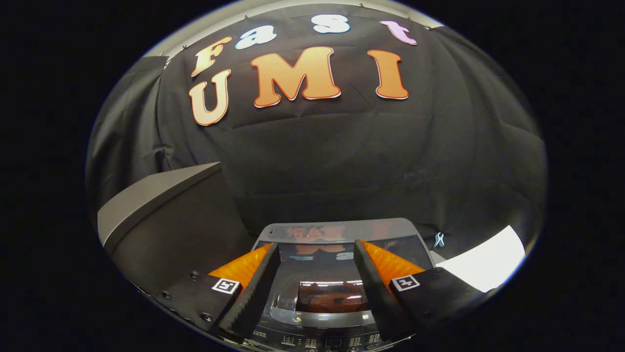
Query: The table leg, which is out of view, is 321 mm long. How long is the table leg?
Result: The table leg is 321 mm long.
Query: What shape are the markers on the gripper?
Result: The markers are square.
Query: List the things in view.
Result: There are colourful letters, a black cloth, two gripper fingers with square markers, a dark shiny device and a white sheet-like object.
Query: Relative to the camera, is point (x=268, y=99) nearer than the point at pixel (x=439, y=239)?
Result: yes
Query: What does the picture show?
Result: A fisheye view past two gripper fingers shows a dark, shiny device in front of a black cloth with colourful letters on it.
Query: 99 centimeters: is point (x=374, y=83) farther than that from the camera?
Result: no
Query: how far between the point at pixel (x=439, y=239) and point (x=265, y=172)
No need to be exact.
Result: about 136 centimeters
